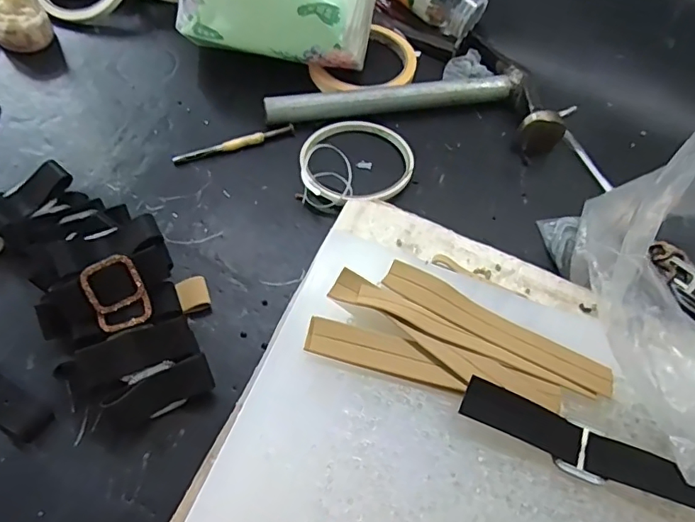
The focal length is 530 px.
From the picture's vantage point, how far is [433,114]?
0.447m

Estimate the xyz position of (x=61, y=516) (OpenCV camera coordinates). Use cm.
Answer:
(-14.4, 12.9, 26.7)

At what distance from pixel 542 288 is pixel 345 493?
0.177m

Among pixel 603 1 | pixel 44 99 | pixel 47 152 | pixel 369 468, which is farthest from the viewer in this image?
pixel 603 1

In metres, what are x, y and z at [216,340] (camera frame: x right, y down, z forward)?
(-0.080, 0.049, 0.326)

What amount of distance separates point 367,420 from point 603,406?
12.3 centimetres

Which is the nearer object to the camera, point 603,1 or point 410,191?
point 410,191

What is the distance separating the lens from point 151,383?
291 mm

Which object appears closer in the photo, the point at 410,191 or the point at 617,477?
the point at 617,477

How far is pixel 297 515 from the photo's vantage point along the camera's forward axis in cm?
23.7

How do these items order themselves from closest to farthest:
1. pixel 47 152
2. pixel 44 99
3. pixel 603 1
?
1. pixel 47 152
2. pixel 44 99
3. pixel 603 1

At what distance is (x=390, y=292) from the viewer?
0.969 ft

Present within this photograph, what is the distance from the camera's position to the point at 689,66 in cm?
45.7

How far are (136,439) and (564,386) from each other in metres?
0.232

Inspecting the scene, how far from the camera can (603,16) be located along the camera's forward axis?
0.474 m

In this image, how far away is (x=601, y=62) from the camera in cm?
48.7

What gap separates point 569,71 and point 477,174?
17.5 cm

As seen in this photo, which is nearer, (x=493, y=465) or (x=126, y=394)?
(x=493, y=465)

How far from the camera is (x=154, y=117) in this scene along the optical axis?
1.376 ft

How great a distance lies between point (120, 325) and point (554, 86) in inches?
17.41

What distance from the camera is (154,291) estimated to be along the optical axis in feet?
0.987

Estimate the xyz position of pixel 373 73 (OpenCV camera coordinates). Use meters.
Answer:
(0.023, -0.164, 0.463)

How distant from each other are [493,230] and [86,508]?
30.8cm
